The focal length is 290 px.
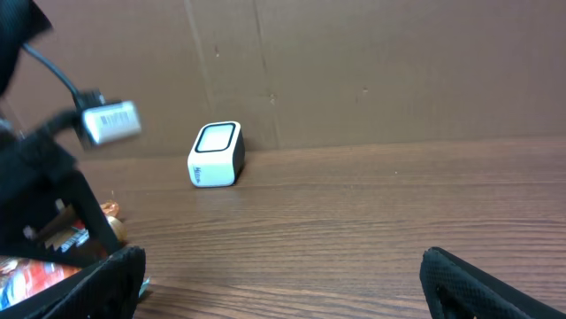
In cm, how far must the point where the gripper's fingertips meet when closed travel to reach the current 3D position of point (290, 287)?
24.0

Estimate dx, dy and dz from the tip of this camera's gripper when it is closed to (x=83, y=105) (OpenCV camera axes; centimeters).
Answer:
(-14.5, -7.4, 11.5)

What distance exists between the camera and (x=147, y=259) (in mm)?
388

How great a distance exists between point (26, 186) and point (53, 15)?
702 millimetres

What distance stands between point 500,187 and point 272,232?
1.101 feet

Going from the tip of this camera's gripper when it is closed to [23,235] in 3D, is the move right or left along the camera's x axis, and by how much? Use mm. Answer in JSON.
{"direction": "left", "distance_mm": 162}

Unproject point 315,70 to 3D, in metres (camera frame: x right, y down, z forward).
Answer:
(0.070, -0.175, 0.573)

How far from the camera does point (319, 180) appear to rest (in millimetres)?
508

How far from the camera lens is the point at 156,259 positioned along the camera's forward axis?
1.264ft

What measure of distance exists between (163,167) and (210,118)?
16.0 centimetres

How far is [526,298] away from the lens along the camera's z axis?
0.201 ft

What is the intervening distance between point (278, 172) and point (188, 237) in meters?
0.211

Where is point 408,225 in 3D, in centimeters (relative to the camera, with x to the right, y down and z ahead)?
(16.6, 8.7, 37.0)

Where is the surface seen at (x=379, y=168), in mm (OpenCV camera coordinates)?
(177, 19, 512)

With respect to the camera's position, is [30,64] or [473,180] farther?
[30,64]

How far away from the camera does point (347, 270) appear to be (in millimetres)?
320

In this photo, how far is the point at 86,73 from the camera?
70.7 centimetres

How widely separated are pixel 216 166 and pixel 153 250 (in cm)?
17.8

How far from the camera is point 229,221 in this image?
0.438 m

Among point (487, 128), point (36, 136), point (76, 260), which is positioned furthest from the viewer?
point (487, 128)

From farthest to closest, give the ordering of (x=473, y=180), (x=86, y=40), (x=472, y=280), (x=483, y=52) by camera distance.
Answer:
(x=86, y=40) → (x=483, y=52) → (x=473, y=180) → (x=472, y=280)

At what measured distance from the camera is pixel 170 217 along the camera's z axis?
474 mm

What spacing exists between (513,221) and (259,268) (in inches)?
12.43

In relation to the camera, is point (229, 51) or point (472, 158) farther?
point (229, 51)

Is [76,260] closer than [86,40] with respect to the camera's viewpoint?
Yes

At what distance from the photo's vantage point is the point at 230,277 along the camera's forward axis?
0.336 metres

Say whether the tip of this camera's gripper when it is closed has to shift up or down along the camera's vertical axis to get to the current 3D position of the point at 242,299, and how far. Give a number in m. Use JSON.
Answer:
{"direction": "down", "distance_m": 0.116}
